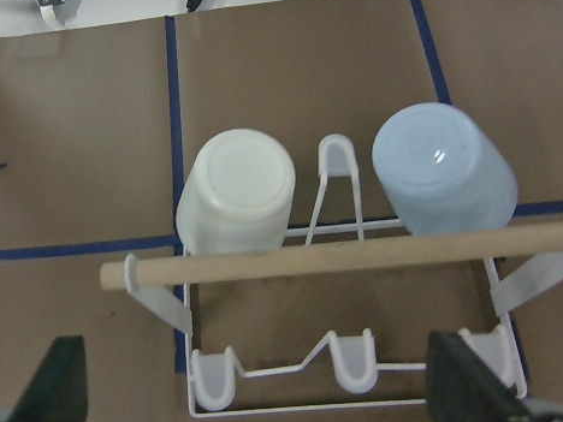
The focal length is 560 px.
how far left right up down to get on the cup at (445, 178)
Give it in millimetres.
right 115mm, up 23mm

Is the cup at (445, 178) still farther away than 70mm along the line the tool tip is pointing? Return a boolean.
true

